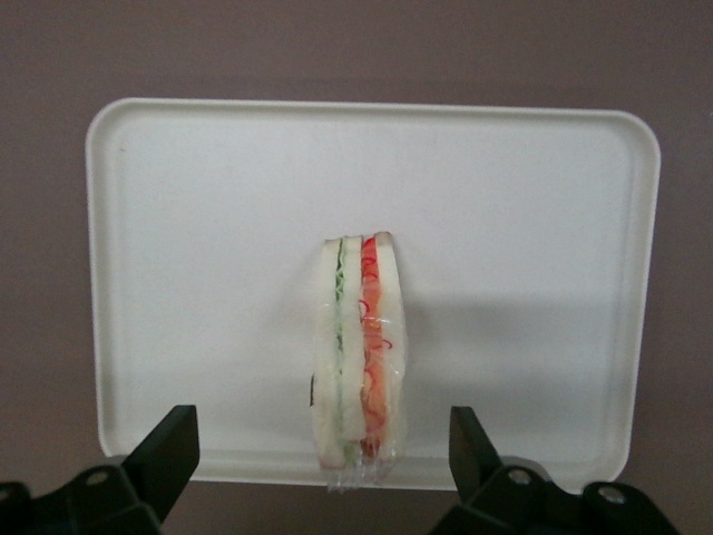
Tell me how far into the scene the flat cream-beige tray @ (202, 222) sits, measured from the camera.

approx. 30.0 centimetres

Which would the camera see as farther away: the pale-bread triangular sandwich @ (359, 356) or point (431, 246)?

point (431, 246)

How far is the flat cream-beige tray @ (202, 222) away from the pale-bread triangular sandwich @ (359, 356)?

approx. 15.1 centimetres

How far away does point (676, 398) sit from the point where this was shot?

approx. 30.8 centimetres

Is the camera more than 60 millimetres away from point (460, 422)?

yes

